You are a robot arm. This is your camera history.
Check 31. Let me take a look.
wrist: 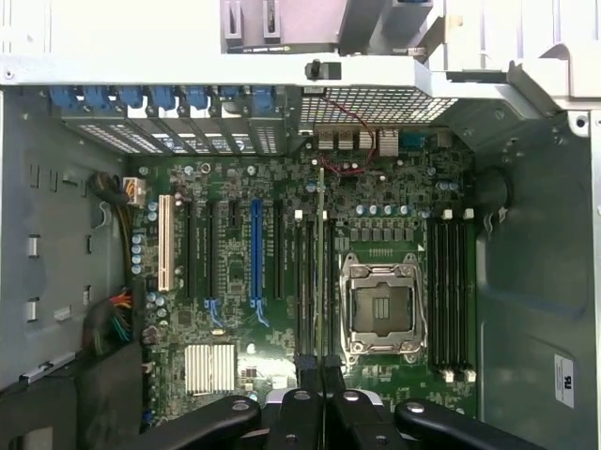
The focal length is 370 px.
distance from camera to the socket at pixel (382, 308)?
34.3 cm

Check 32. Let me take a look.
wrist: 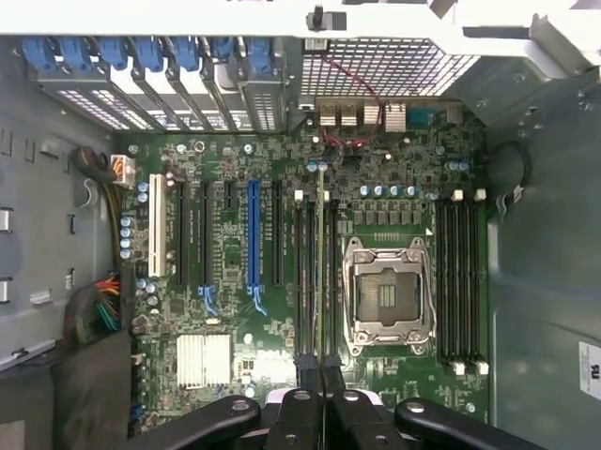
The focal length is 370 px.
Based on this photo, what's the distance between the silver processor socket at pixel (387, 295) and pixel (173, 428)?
26.2 cm

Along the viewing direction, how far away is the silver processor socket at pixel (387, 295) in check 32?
32.1 cm

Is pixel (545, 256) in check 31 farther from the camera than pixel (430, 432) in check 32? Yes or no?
Yes

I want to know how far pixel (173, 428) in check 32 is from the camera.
8.1 cm

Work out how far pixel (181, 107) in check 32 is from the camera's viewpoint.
26.2 cm

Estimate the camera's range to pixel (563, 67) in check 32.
19.6 cm

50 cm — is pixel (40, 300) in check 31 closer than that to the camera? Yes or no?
Yes

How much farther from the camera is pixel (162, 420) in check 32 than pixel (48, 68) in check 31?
12.4 cm

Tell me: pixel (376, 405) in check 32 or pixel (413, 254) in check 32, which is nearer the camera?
Pixel (376, 405) in check 32

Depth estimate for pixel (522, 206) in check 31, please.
27.8 cm

